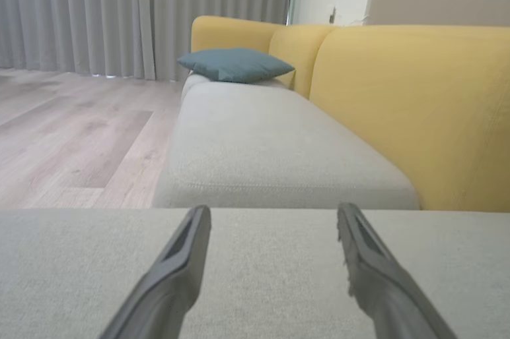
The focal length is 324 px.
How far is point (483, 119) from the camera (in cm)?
60.9
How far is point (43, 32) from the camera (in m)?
3.099
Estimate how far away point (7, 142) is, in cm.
147.9
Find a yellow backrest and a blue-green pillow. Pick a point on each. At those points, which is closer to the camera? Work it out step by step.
Yellow backrest: pixel (456, 113), depth ~ 66.2 cm
Blue-green pillow: pixel (234, 64), depth ~ 162.0 cm
Comparison: 66.2 < 162.0
Closer to the camera: yellow backrest
